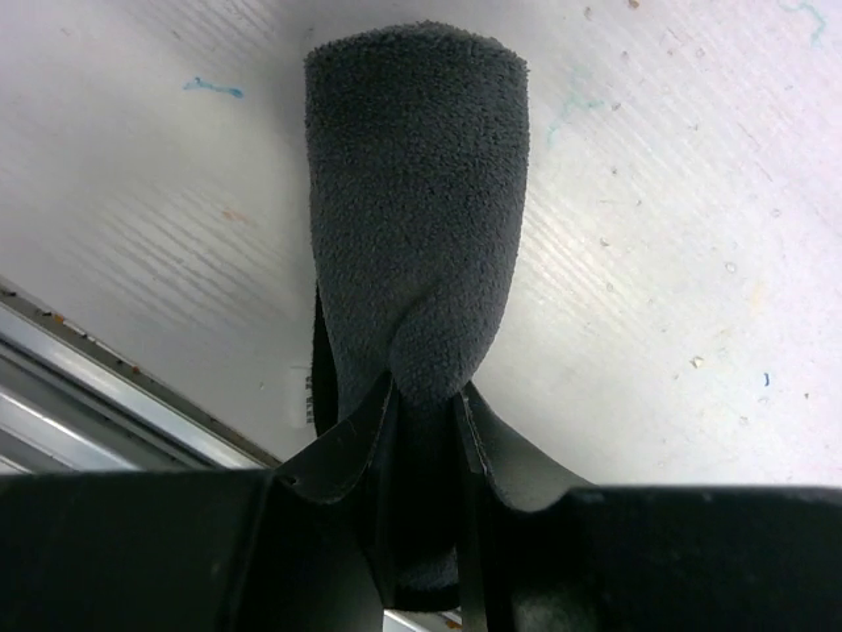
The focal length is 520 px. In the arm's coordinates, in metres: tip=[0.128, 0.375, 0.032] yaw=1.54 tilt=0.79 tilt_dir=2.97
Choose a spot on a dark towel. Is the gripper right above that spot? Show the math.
Dark towel: at (419, 115)
Going straight down, the gripper lands at: (426, 386)
Error right in the image ≈ -0.003 m
Error up in the image ≈ 0.071 m
Image right, in the arm's axes = (cos(yaw), sin(yaw)) = (cos(1.54), sin(1.54)) = (0.031, 1.000)
Image up, in the arm's axes = (-sin(yaw), cos(yaw)) = (-1.000, 0.031)
Move = error right * image right + error up * image up = -0.003 * (0.031, 1.000) + 0.071 * (-1.000, 0.031) = (-0.071, -0.001) m
Target = tip + move = (0.128, 0.375) + (-0.071, -0.001) = (0.057, 0.374) m
Distance to move = sqrt((-0.071)^2 + (-0.001)^2) = 0.071 m
Lined up (within 0.02 m)? 0.071 >= 0.02, so no
